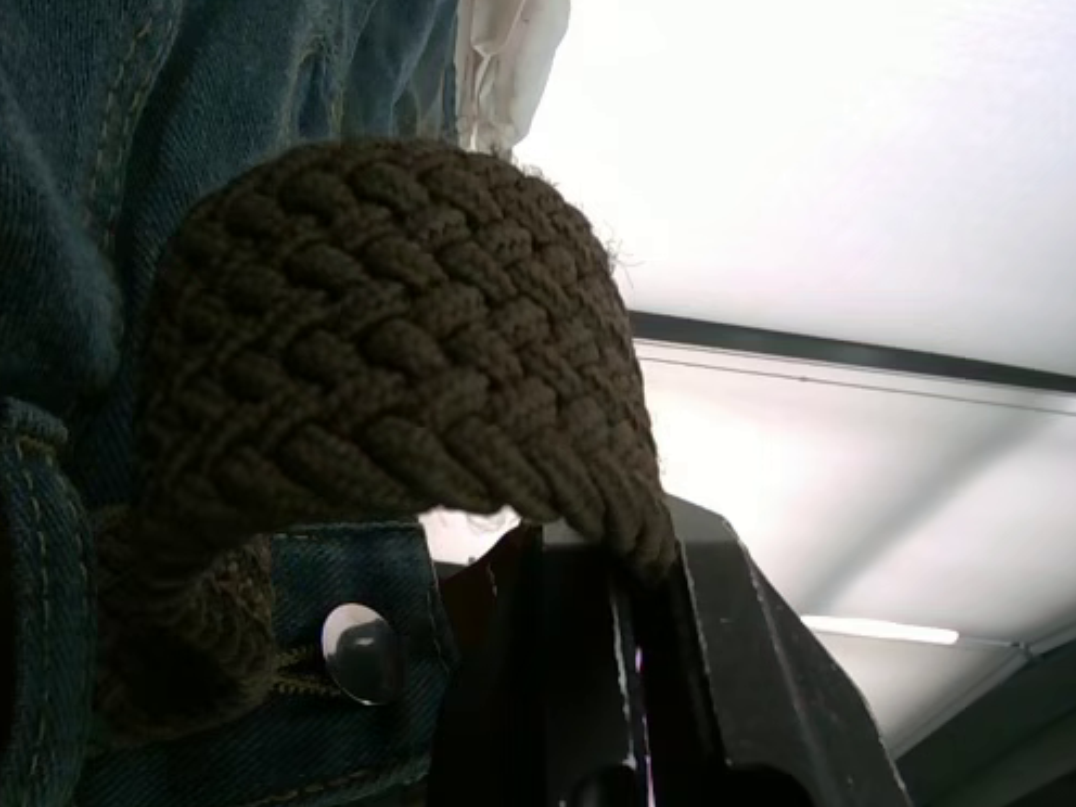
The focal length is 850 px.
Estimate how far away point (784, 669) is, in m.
0.068
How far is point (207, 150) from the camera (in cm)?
13.9
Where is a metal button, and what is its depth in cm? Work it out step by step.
Location: (363, 647)
Edge pixels: (363, 606), (363, 703)
Apparent size = 703 - 606 = 97 px
True size ~ 1.3 cm
Depth = focal length * true size / apparent size = 850 * 1.3 / 97 = 11.4 cm
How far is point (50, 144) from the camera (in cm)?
10.0
